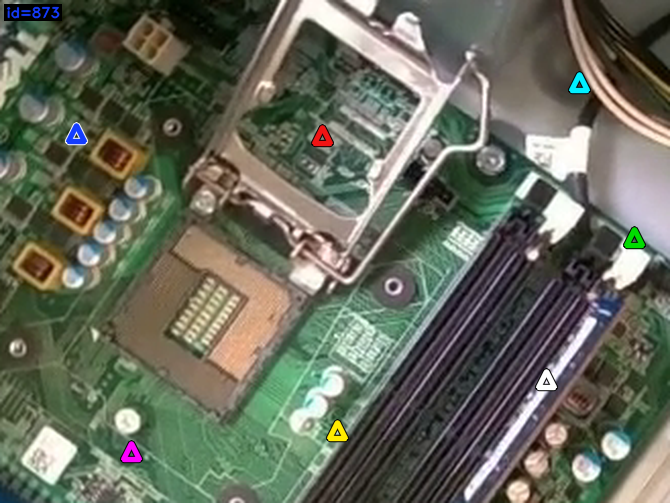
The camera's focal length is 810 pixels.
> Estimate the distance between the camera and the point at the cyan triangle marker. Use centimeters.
roughly 22.5 centimetres
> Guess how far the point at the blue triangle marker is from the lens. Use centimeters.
roughly 23.1 centimetres
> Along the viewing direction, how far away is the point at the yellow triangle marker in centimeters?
roughly 22.2 centimetres
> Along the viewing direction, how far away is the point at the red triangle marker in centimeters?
roughly 22.3 centimetres
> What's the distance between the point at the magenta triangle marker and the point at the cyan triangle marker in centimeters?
roughly 16.3 centimetres
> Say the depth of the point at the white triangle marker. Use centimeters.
roughly 20.4 centimetres
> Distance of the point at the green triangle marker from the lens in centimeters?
roughly 21.6 centimetres
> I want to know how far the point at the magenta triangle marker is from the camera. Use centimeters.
roughly 22.9 centimetres
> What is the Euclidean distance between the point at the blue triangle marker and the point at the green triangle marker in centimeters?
roughly 15.7 centimetres
